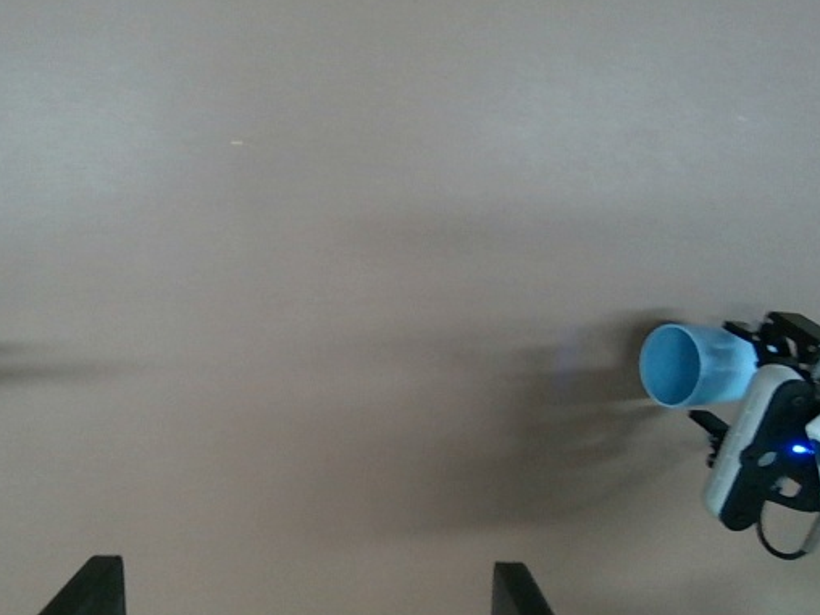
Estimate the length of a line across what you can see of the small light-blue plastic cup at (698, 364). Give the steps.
True span ≈ 7.1 cm
Edges: (698, 326), (698, 405)
Apparent span = 405 - 326 = 79 px
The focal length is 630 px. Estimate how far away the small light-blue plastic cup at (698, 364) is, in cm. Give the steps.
Depth = focal length × true span / apparent span = 630 × 7.1 / 79 = 56.6 cm
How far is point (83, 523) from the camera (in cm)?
58.1
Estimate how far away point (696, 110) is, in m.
0.553
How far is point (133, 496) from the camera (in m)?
0.580
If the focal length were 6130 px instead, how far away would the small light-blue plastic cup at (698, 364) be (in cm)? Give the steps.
Depth = focal length × true span / apparent span = 6130 × 7.1 / 79 = 550.9 cm
